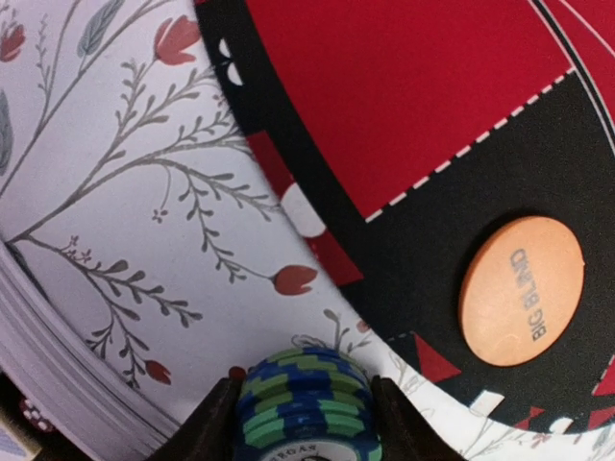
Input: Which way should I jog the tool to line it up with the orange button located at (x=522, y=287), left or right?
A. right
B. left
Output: A.
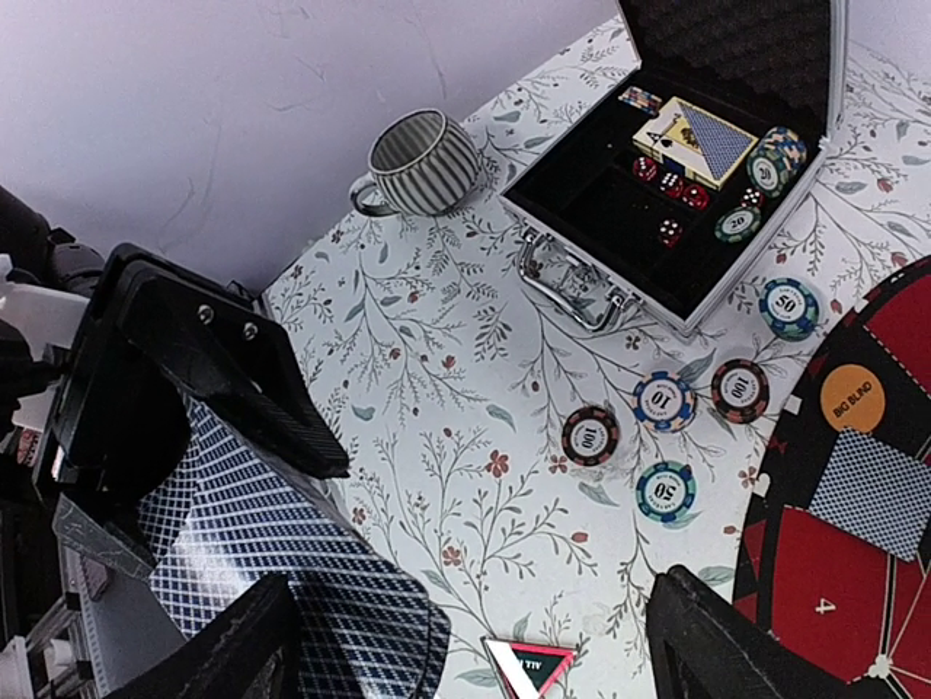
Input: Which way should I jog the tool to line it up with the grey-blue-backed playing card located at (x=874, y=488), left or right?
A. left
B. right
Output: B.
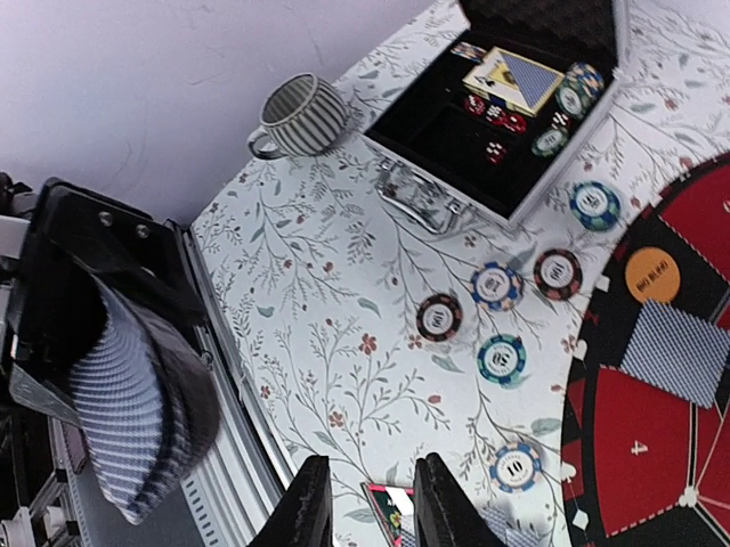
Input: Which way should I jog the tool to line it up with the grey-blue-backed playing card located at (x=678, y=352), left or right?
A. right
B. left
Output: A.
